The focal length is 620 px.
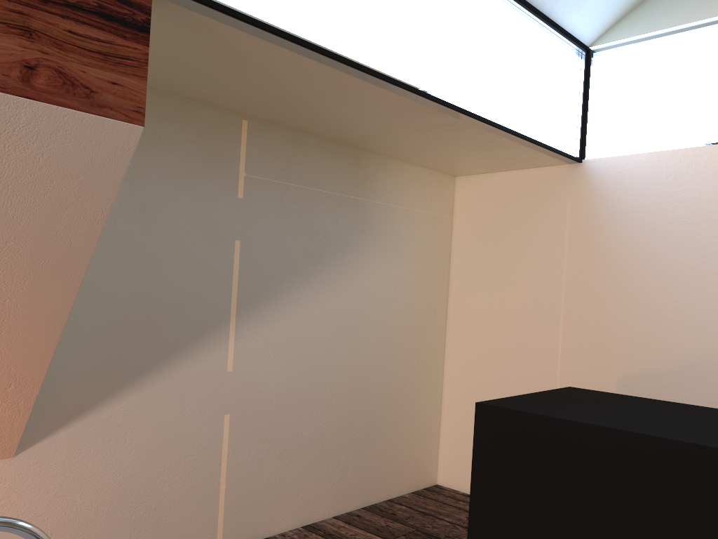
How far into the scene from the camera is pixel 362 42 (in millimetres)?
2163

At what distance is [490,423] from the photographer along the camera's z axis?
2334 millimetres

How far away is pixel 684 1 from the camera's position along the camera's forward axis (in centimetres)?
301

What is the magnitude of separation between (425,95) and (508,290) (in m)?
1.54

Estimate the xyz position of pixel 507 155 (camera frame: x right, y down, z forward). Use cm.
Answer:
(77, -72, 321)

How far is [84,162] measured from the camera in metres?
1.52

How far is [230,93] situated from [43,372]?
4.05ft

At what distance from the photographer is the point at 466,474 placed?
373 cm

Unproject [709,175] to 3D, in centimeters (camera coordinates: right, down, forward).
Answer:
(161, -55, 286)

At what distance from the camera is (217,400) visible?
2.68 meters

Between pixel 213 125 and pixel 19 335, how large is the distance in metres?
1.23

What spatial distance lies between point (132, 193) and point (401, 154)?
1486 mm

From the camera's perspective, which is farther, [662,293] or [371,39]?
[662,293]

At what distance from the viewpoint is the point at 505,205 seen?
3.59 metres

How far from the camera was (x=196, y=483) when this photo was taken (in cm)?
264

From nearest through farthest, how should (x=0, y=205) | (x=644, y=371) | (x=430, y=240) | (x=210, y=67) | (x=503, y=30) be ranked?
(x=0, y=205) → (x=210, y=67) → (x=503, y=30) → (x=644, y=371) → (x=430, y=240)

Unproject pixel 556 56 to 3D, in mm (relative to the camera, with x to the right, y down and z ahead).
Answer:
(1005, -1210, 3164)

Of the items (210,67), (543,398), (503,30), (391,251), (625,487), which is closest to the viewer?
(625,487)

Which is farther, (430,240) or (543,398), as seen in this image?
(430,240)

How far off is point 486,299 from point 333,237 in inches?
42.3

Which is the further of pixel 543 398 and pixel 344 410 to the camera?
pixel 344 410

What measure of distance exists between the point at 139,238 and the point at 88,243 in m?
0.71

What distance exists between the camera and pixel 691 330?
288 cm
